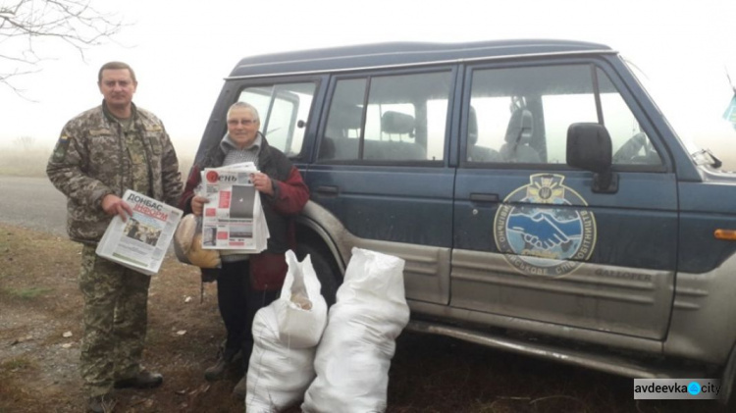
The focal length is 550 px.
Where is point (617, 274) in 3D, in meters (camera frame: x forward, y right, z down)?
(2.69, 1.23, 0.33)

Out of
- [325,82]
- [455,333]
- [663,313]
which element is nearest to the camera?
[663,313]

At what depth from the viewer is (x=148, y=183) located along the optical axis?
3297 millimetres

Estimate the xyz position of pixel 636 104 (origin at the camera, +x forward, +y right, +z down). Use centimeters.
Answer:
(274, 135, -51)

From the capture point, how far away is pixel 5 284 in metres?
5.42

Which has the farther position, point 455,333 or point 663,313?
point 455,333

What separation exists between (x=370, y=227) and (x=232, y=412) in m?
1.33

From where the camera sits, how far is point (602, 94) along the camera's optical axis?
2859 millimetres

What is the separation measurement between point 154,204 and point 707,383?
3.03 meters

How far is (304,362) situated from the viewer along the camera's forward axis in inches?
118

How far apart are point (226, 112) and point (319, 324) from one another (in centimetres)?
197

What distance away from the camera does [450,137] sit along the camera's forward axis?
3.22 m

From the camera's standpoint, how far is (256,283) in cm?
337

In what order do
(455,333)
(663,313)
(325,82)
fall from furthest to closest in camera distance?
(325,82) > (455,333) > (663,313)

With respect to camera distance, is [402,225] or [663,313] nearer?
[663,313]

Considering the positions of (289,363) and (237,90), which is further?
(237,90)

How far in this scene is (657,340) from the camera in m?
2.66

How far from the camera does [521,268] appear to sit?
114 inches

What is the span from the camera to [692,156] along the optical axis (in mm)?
2662

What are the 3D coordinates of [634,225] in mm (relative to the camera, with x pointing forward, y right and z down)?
(2662, 1299, 91)

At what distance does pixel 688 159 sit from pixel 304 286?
2049mm

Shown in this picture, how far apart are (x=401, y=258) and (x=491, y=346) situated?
72cm

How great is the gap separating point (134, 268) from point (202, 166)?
756mm
